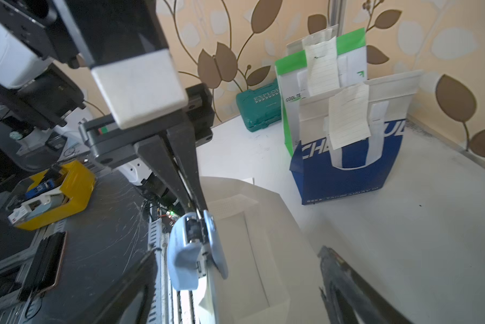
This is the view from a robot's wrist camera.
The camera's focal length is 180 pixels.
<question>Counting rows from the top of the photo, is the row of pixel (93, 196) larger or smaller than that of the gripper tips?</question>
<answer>smaller</answer>
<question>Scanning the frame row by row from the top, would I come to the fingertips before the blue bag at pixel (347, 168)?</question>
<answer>no</answer>
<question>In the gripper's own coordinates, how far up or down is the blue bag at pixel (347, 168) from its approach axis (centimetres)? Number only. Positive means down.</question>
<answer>10.1</answer>
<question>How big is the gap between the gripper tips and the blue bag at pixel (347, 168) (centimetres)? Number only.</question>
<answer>37.6</answer>
